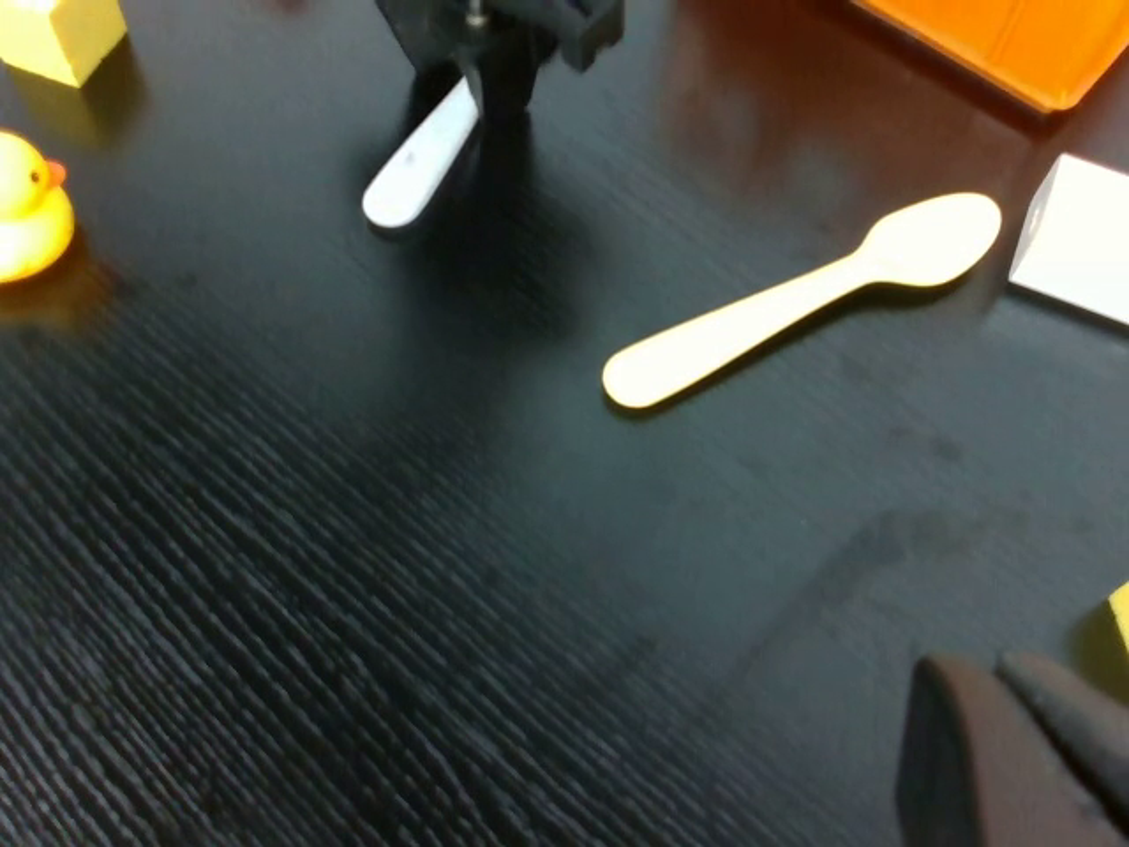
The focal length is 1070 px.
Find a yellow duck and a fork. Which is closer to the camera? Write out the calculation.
Yellow duck: pixel (29, 212), depth ~ 35.7 cm
Fork: pixel (420, 161), depth ~ 41.0 cm
Depths: 35.7 < 41.0
Answer: yellow duck
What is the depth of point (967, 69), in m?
0.46
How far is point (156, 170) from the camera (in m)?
0.40
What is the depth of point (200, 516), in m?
0.34
